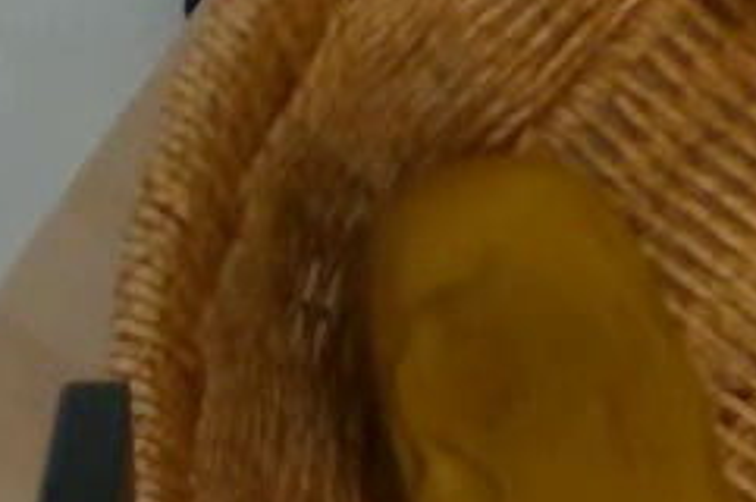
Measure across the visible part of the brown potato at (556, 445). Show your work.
Physical size: about 5.0 cm
Edge pixels: (389, 496), (708, 400)
Apparent size = sqrt((708 - 389)^2 + (496 - 400)^2) = 333 px
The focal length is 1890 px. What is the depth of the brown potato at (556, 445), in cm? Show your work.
Distance = focal length * physical size / apparent size = 1890 * 5.0 / 333 = 28.4 cm
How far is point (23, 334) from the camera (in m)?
0.36
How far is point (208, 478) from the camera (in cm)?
29.9
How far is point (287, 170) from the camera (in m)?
0.32
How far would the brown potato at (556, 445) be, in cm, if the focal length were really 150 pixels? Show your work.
Distance = focal length * physical size / apparent size = 150 * 5.0 / 333 = 2.3 cm
